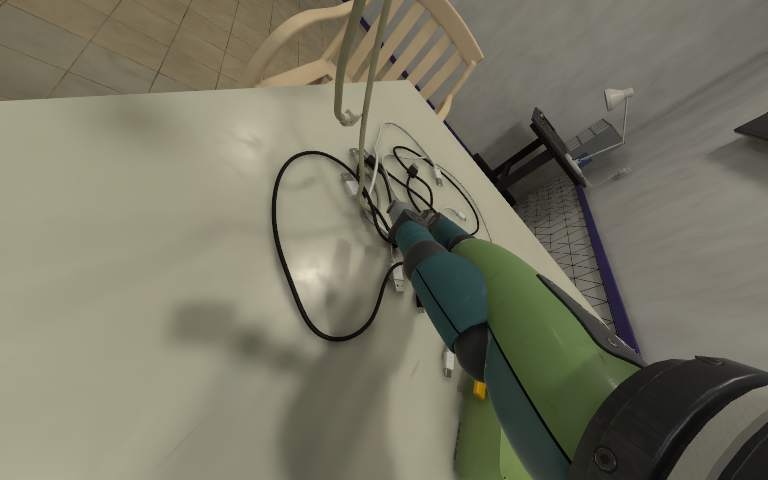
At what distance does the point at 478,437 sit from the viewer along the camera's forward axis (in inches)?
9.22

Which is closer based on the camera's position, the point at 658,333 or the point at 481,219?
the point at 481,219

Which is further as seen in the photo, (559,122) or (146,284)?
(559,122)

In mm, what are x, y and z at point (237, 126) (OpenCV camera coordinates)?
(-138, -107, 261)

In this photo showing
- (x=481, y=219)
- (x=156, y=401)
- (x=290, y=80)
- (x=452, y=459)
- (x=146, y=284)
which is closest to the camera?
(x=156, y=401)

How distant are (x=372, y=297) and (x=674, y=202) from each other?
1.735 meters

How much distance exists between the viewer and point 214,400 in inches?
6.16

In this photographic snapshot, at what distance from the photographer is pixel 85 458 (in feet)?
0.394

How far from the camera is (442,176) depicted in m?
0.508

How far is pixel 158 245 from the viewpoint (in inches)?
6.89

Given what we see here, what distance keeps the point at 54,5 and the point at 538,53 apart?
2.947 meters

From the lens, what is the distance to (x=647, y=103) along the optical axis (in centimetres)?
221.3

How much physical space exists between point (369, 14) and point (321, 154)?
3.325m

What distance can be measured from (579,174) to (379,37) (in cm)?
219.1

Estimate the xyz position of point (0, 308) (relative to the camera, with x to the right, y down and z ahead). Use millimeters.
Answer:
(-174, 31, 125)

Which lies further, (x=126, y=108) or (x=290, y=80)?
(x=290, y=80)

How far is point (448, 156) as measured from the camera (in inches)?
22.73

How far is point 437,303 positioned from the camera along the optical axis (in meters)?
0.103

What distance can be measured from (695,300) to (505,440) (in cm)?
104.4

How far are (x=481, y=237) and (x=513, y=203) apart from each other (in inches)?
102.51

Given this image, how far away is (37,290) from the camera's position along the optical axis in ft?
0.441

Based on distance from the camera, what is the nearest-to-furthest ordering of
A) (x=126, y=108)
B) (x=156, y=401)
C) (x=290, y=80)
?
(x=156, y=401) → (x=126, y=108) → (x=290, y=80)

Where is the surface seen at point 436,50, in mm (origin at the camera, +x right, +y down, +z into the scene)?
(203, -732, 1067)
